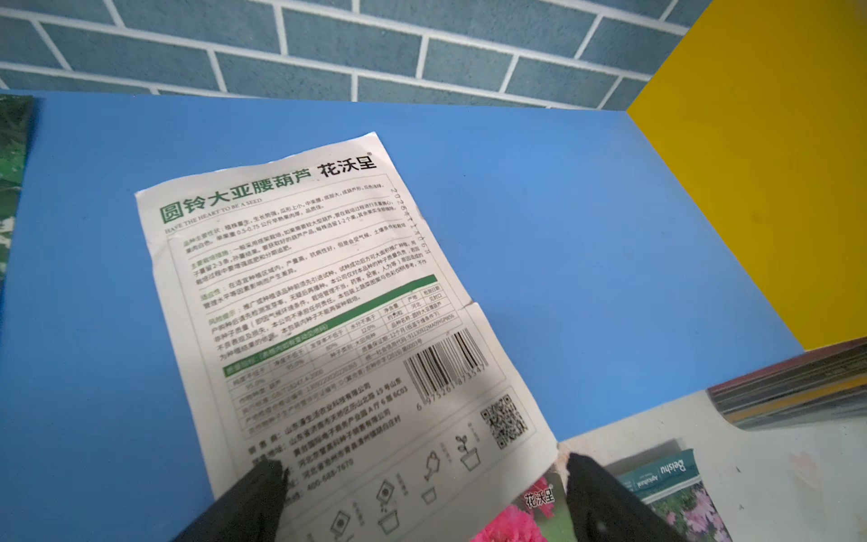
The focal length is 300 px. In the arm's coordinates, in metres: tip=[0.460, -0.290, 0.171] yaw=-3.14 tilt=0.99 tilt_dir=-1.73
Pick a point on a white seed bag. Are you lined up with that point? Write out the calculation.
White seed bag: pixel (328, 305)
Where the gripper would land, going straight down: (417, 462)
Gap right in the picture ≈ -0.036 m
Gap up in the picture ≈ 0.052 m
Picture right, in the arm's axes = (cos(yaw), sin(yaw)) = (cos(-3.14), sin(-3.14)) = (-1.000, -0.002)
Picture up, in the arm's axes = (-sin(yaw), cos(yaw)) = (0.002, -1.000)
Move = gap right × picture right + gap up × picture up = -0.036 × (-1.000, -0.002) + 0.052 × (0.002, -1.000) = (0.036, -0.052) m
Target = tip + move = (0.460, -0.290) + (0.036, -0.052) = (0.496, -0.342) m
Length of the move = √(0.036² + (-0.052)²) = 0.063 m
Lined up (within 0.02 m)? 0.063 ≥ 0.02, so no
